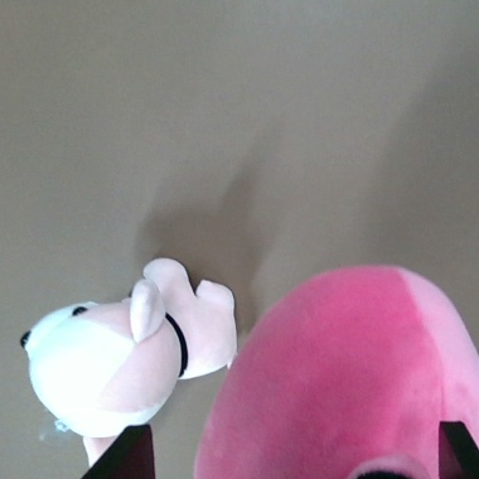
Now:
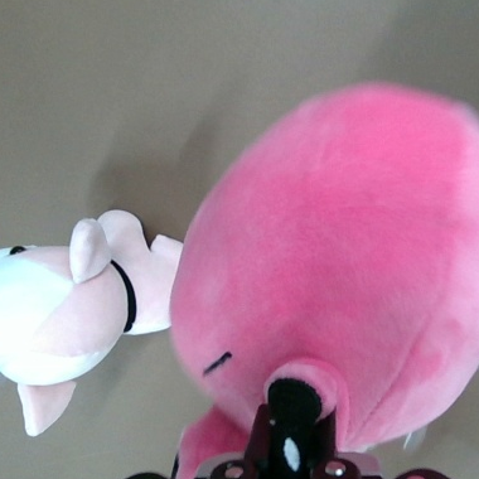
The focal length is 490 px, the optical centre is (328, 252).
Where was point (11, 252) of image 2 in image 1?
[74, 313]
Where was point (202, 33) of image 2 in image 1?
[240, 88]
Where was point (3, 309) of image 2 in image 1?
[71, 371]
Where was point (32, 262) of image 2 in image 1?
[94, 323]
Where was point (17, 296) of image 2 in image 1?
[83, 358]
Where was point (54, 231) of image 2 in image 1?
[103, 278]
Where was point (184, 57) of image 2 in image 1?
[224, 111]
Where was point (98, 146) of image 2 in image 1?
[144, 198]
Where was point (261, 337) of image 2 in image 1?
[341, 428]
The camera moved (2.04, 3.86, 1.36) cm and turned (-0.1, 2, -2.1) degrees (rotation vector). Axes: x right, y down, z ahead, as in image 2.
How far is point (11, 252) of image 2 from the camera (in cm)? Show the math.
Same point in image 1: (74, 313)
Lens distortion: small
With the camera's turn undone = (74, 313) rotated by (0.1, -2, 2.1) degrees = (50, 303)
Disparity in y = 303 − 252 = 51 px
Pixels from centre = 303 − 252 = 51 px
Depth = (focal length × move down − pixels from centre × move ahead) / disparity = (490 × 3.86 − 51 × 1.36) / 51 = (1891.4 − 69.36) / 51 = 1822.04 / 51 = 35.7 cm
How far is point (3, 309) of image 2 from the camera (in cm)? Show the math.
Same point in image 1: (71, 371)
Lens distortion: small
With the camera's turn undone = (71, 371) rotated by (0.1, -2, 2.1) degrees = (45, 362)
Disparity in y = 362 − 309 = 53 px
Pixels from centre = 362 − 252 = 110 px
Depth = (focal length × move down − pixels from centre × move ahead) / disparity = (490 × 3.86 − 110 × 1.36) / 53 = (1891.4 − 149.6) / 53 = 1741.8 / 53 = 32.9 cm
